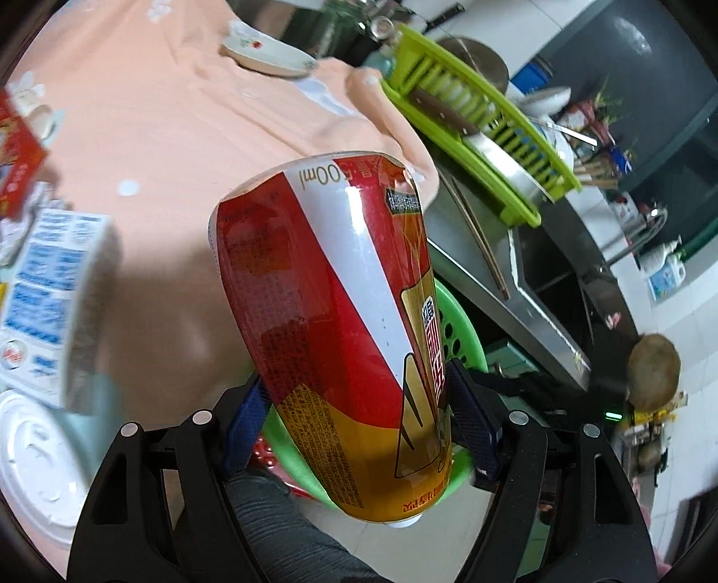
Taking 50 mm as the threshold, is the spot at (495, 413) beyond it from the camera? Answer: yep
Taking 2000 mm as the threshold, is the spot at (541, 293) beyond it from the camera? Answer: nope
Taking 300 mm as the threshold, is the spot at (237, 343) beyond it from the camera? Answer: nope
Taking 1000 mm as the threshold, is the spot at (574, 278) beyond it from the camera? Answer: nope
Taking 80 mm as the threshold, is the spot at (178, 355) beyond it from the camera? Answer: yep
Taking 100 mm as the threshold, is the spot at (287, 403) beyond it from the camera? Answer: nope
